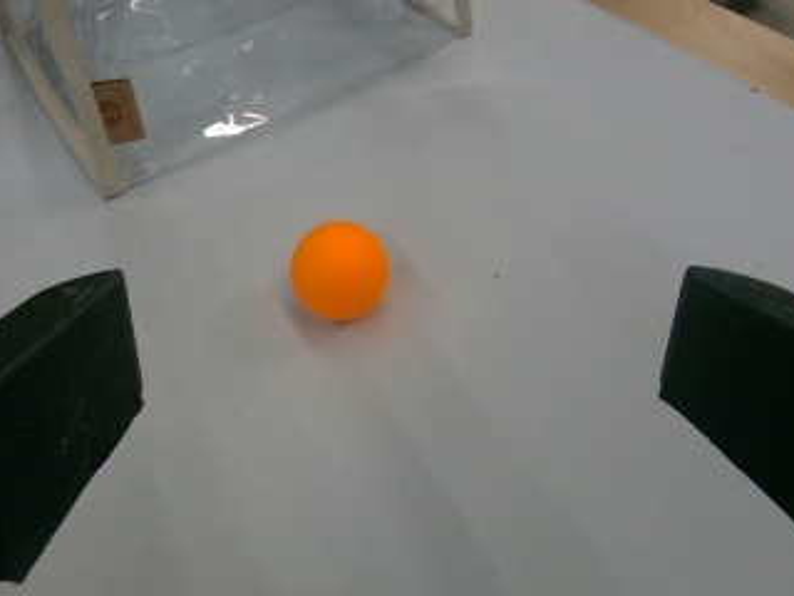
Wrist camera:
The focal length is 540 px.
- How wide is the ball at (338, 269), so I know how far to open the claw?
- I'd say 4.0 cm.
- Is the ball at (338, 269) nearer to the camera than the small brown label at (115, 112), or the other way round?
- I'd say the ball.
